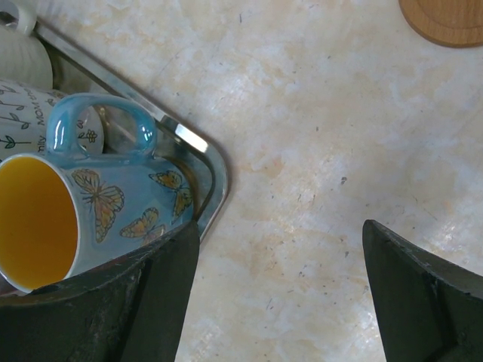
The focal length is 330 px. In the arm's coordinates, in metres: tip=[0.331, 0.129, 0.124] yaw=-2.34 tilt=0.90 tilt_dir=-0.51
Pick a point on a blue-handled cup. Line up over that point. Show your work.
Blue-handled cup: at (78, 205)
Going straight down, the gripper lands at: (326, 207)
Error right in the image ≈ -0.118 m
Error up in the image ≈ 0.007 m
Image right, in the arm's axes = (cos(yaw), sin(yaw)) = (cos(-2.34), sin(-2.34)) = (-0.696, -0.718)
Image up, in the arm's axes = (-sin(yaw), cos(yaw)) = (0.718, -0.696)
Move = error right * image right + error up * image up = -0.118 * (-0.696, -0.718) + 0.007 * (0.718, -0.696) = (0.087, 0.080) m
New position = tip + move = (0.331, 0.129) + (0.087, 0.080) = (0.418, 0.209) m
Distance to move = sqrt(0.087^2 + 0.080^2) = 0.118 m
Lined up before the move (within 0.02 m)? 0.118 >= 0.02, so no
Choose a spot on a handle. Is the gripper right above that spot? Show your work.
Handle: at (63, 145)
Going straight down, the gripper lands at: (326, 207)
Error right in the image ≈ -0.142 m
Error up in the image ≈ 0.042 m
Image right, in the arm's axes = (cos(yaw), sin(yaw)) = (cos(-2.34), sin(-2.34)) = (-0.696, -0.718)
Image up, in the arm's axes = (-sin(yaw), cos(yaw)) = (0.718, -0.696)
Move = error right * image right + error up * image up = -0.142 * (-0.696, -0.718) + 0.042 * (0.718, -0.696) = (0.129, 0.073) m
New position = tip + move = (0.331, 0.129) + (0.129, 0.073) = (0.460, 0.202) m
Distance to move = sqrt(0.129^2 + 0.073^2) = 0.148 m
Lined up (within 0.02 m)? 0.148 >= 0.02, so no
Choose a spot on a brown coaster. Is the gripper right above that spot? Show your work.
Brown coaster: at (456, 23)
Going straight down, the gripper lands at: (326, 207)
Error right in the image ≈ 0.089 m
Error up in the image ≈ 0.125 m
Image right, in the arm's axes = (cos(yaw), sin(yaw)) = (cos(-2.34), sin(-2.34)) = (-0.696, -0.718)
Image up, in the arm's axes = (-sin(yaw), cos(yaw)) = (0.718, -0.696)
Move = error right * image right + error up * image up = 0.089 * (-0.696, -0.718) + 0.125 * (0.718, -0.696) = (0.028, -0.151) m
New position = tip + move = (0.331, 0.129) + (0.028, -0.151) = (0.359, -0.022) m
Distance to move = sqrt(0.028^2 + (-0.151)^2) = 0.154 m
Lined up (within 0.02 m)? 0.154 >= 0.02, so no
